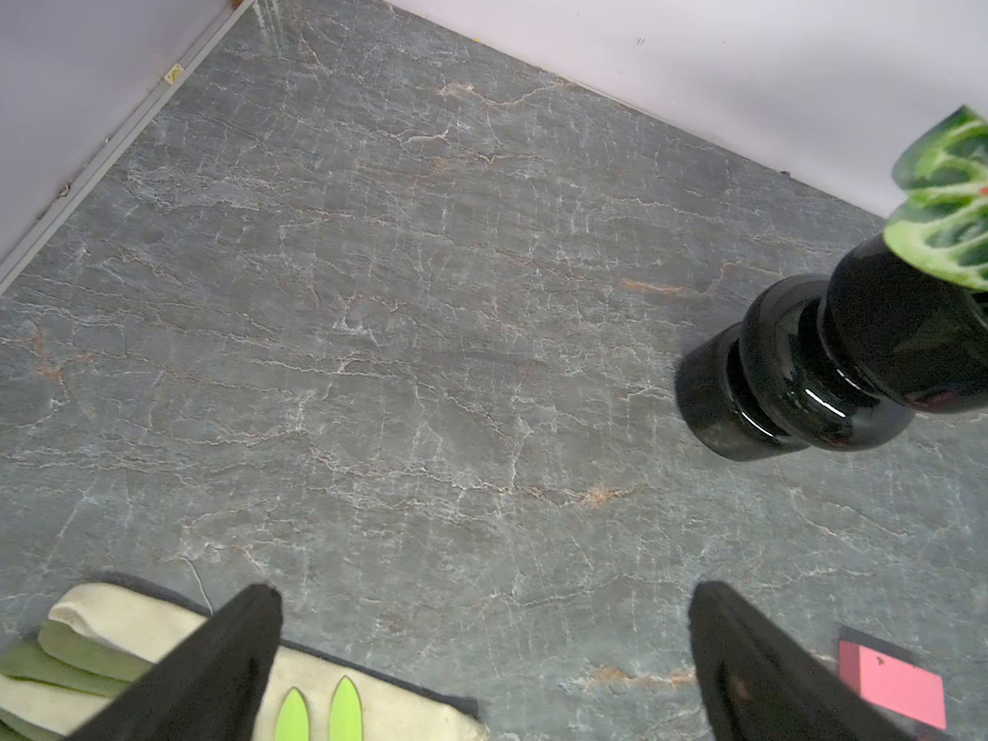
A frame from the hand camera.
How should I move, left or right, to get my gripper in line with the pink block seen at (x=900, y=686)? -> right
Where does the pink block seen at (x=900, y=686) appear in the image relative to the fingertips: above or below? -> below
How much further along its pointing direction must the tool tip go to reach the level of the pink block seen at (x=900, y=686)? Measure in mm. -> 94
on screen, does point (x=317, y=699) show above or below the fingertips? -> below
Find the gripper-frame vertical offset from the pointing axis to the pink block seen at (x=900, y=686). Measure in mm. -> down: 207
